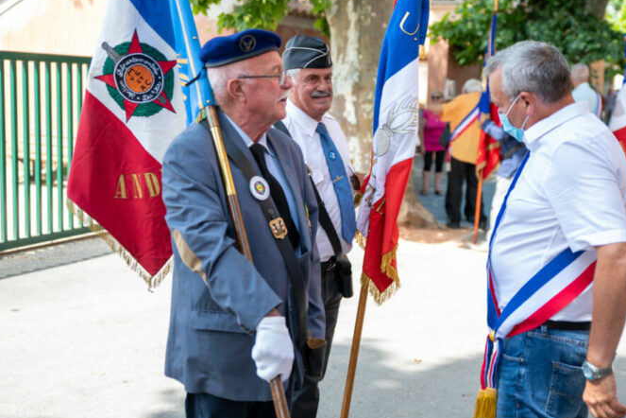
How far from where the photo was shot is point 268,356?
2355 millimetres

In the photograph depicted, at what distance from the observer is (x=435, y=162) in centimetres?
1480

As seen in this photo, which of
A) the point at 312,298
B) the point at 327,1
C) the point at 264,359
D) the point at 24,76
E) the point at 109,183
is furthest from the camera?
the point at 327,1

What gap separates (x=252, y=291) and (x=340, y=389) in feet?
9.14

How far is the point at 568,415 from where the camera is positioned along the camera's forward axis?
262 centimetres

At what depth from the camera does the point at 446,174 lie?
1838 centimetres

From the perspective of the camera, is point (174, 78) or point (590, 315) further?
point (174, 78)

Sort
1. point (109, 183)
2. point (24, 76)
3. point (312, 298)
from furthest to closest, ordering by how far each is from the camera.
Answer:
1. point (24, 76)
2. point (109, 183)
3. point (312, 298)

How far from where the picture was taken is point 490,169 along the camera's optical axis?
398 inches

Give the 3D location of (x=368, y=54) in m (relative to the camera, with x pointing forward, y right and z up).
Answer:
(10.20, 0.76, 2.11)

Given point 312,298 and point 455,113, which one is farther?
point 455,113

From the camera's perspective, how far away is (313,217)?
3047mm

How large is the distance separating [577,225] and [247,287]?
106 cm

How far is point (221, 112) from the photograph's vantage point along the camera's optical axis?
269 centimetres

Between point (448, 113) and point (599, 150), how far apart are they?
29.3 feet

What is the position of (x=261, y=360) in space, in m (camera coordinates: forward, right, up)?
(2.36, -0.16, -0.48)

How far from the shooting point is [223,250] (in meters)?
2.36

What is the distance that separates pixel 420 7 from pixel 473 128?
6.97 m

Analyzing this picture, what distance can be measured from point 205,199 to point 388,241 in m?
1.78

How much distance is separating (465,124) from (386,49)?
7026 millimetres

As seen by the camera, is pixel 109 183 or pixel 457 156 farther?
pixel 457 156

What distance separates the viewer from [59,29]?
52.9ft

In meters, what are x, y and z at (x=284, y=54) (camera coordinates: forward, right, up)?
(3.91, -0.15, 0.81)
